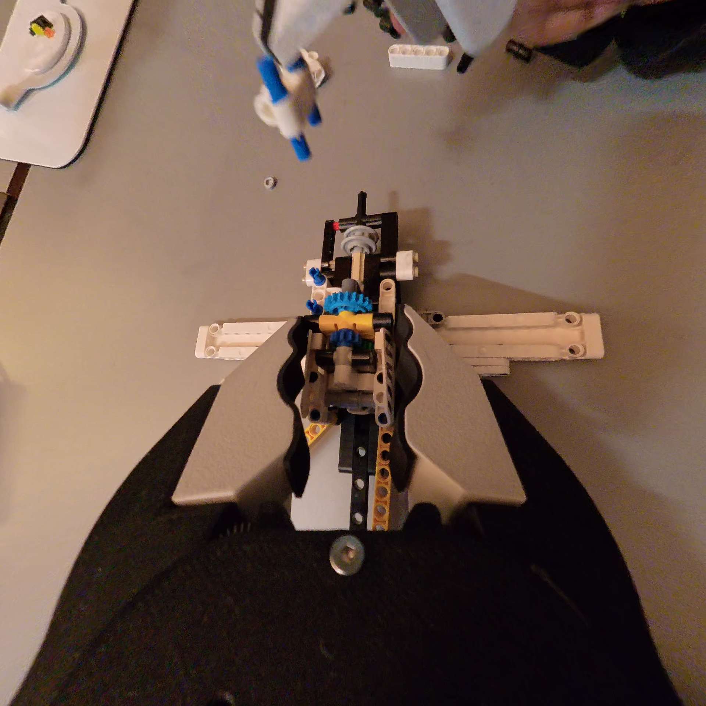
the surface at <209, 498> depth estimate	0.06 m.
sensor-to-surface at <257, 372> distance	0.10 m.
the brick-built gear model at <349, 366> depth	0.13 m.
the brick model at <355, 305> camera depth	0.13 m.
the grey tabletop at <114, 267> depth estimate	0.24 m.
spatial distance the brick-built gear model at <349, 366> to the brick model at <355, 305>	0.03 m.
Euclidean the grey tabletop at <114, 267>–the surface at <259, 460>	0.26 m.
